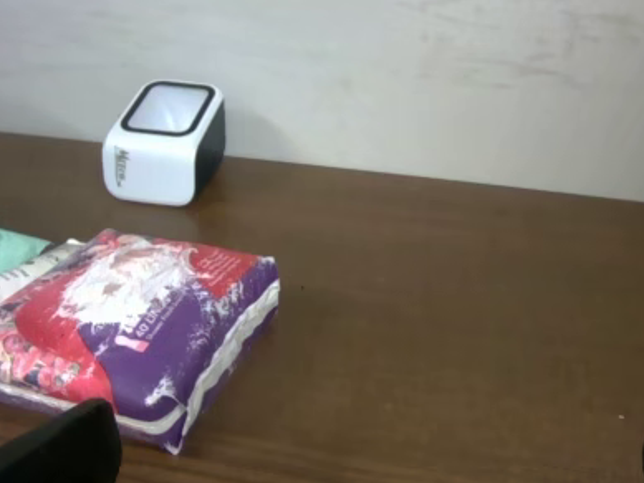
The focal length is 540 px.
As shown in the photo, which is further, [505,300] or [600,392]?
[505,300]

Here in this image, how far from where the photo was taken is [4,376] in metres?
0.29

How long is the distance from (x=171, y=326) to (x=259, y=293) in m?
0.07

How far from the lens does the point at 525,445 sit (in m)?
0.29

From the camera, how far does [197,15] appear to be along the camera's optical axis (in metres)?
0.58

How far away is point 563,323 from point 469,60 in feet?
0.98

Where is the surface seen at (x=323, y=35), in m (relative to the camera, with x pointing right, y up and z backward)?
(0.003, 0.217, -0.565)

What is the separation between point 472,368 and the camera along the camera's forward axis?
1.145ft

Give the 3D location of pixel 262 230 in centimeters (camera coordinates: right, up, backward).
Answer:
(-5.3, 1.0, -50.3)

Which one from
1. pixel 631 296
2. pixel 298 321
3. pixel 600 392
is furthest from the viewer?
pixel 631 296

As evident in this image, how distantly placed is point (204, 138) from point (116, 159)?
82 mm

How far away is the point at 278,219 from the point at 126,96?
26.3 cm

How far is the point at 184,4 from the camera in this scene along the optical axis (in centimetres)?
57.7

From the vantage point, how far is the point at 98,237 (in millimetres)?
380

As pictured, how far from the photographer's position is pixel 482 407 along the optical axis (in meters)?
0.32

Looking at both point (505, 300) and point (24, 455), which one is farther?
point (505, 300)

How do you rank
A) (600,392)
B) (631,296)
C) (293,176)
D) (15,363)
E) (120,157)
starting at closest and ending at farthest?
(15,363) → (600,392) → (631,296) → (120,157) → (293,176)

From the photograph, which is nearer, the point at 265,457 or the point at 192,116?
the point at 265,457

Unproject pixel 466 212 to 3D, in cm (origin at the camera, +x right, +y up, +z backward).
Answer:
(15.1, 3.0, -54.7)

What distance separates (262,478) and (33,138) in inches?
22.32

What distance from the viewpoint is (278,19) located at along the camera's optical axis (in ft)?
1.85

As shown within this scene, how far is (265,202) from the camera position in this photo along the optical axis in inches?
21.67

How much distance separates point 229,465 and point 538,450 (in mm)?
169
